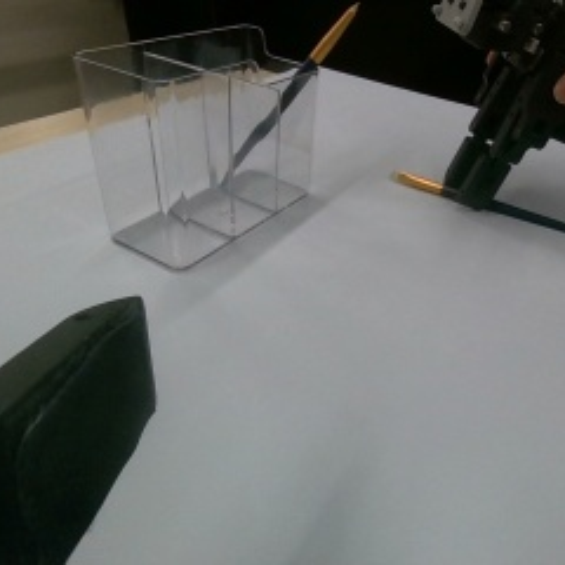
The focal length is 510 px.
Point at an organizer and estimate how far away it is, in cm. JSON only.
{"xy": [201, 125], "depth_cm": 24.2}
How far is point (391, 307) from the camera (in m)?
0.268
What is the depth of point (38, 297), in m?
0.247
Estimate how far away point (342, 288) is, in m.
0.278
